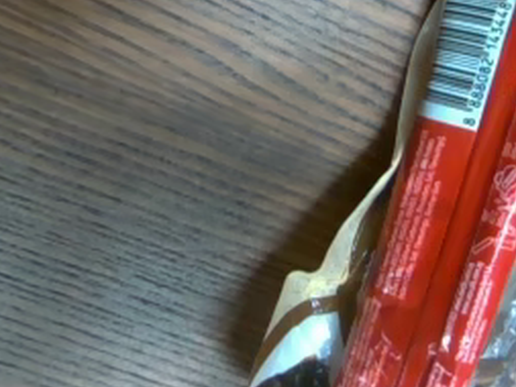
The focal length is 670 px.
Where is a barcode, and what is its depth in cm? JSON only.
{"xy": [478, 5], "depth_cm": 14.8}
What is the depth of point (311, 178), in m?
0.170
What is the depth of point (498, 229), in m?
0.145
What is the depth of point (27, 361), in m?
0.179
